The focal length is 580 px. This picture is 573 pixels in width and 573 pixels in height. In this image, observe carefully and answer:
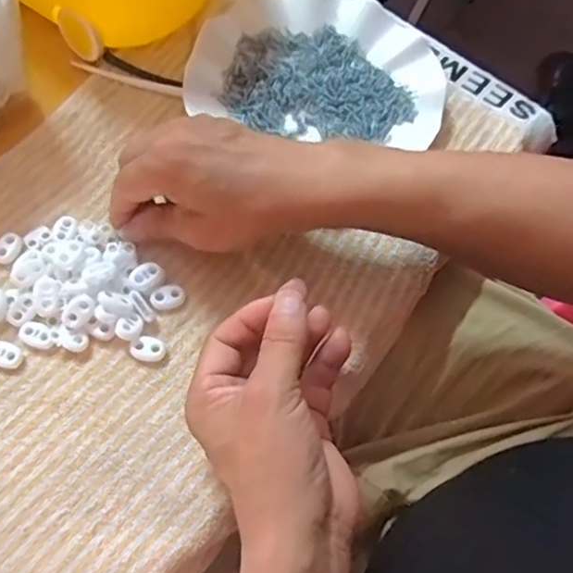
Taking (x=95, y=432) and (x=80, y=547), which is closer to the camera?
(x=80, y=547)

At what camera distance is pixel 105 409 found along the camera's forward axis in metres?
0.334

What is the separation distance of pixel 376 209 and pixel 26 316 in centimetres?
21.9

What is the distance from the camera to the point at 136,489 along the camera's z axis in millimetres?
315

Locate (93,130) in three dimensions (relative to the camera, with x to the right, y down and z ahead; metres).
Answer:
(-0.141, -0.113, 0.422)

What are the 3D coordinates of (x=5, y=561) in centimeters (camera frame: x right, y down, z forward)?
(-15.2, 14.8, 28.8)

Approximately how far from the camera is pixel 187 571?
0.306 meters

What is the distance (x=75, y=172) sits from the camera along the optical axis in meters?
0.404

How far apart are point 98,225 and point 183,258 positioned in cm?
6.3

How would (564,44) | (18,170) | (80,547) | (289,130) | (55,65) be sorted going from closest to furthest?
(80,547), (18,170), (289,130), (55,65), (564,44)

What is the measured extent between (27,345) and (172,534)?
0.144m

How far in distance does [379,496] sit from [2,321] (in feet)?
0.886

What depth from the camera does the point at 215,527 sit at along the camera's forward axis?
31.5 cm

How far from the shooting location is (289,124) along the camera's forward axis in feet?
1.457

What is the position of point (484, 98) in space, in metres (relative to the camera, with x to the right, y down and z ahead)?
(0.154, -0.146, 0.490)

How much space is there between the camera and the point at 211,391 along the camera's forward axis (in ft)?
0.964

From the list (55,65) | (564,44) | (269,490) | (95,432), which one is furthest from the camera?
(564,44)

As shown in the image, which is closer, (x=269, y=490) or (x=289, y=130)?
(x=269, y=490)

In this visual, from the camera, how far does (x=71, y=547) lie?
0.296 metres

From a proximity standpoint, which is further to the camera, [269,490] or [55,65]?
[55,65]

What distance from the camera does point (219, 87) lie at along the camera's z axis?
0.438 meters

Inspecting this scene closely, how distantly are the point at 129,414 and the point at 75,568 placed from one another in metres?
0.089

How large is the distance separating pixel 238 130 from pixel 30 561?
0.268 metres
